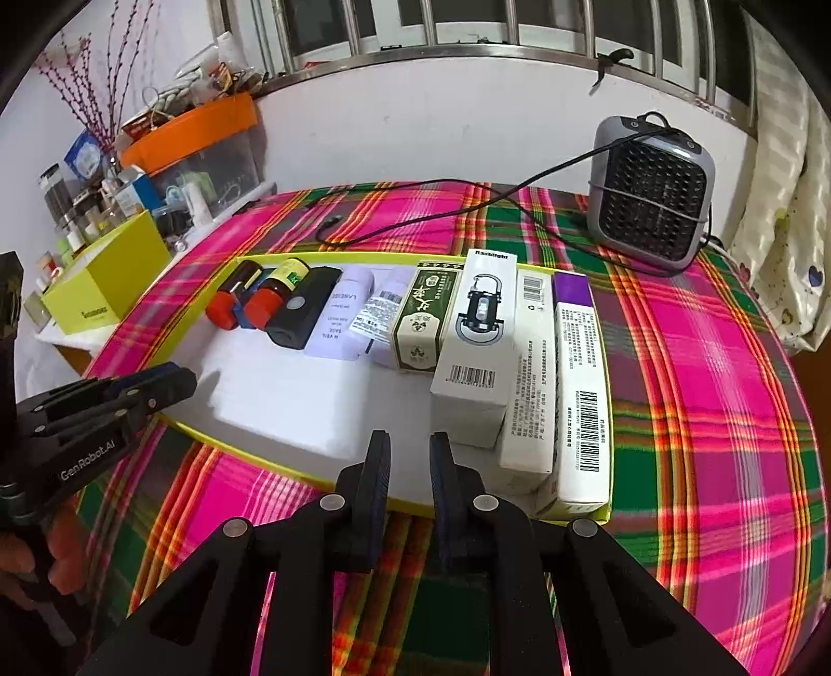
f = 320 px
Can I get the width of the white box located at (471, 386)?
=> 1.2 inches
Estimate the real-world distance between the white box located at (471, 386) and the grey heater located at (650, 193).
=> 9.6 inches
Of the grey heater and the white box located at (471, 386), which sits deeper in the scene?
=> the grey heater
